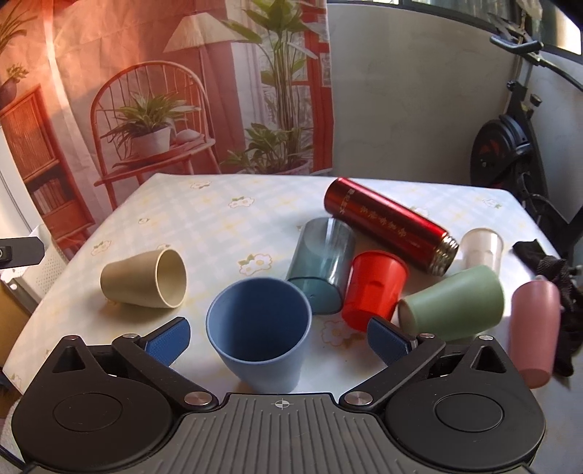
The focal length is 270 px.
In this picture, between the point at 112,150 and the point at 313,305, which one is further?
the point at 112,150

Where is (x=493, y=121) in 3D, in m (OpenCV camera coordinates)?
(0.978, -0.606, 0.843)

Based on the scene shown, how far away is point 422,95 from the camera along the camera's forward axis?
106.1cm

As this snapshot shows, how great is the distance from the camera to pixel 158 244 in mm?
417

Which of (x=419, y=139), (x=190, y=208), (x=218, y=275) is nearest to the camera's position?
(x=218, y=275)

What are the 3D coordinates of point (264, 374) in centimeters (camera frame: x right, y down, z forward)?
(-0.9, 7.1, 15.0)

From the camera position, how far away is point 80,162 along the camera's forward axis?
70.9cm

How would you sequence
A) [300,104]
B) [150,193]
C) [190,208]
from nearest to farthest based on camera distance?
1. [190,208]
2. [150,193]
3. [300,104]

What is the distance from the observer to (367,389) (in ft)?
0.200

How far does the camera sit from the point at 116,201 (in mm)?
867

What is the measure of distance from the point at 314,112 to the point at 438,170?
2.728 feet

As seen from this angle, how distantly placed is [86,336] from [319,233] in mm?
333

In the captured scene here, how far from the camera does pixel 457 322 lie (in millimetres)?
212

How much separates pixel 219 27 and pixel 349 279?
886 mm

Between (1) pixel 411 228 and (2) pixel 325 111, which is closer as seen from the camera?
(1) pixel 411 228

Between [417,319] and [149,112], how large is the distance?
3.023 ft

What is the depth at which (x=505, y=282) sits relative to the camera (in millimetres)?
287

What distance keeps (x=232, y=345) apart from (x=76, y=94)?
921 mm

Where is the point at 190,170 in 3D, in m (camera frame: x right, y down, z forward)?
(-0.330, -0.309, 0.936)

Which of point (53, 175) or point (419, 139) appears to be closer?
point (53, 175)

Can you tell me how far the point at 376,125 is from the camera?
1234 millimetres

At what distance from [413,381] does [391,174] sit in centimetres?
153.7

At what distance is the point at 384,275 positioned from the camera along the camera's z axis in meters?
0.256
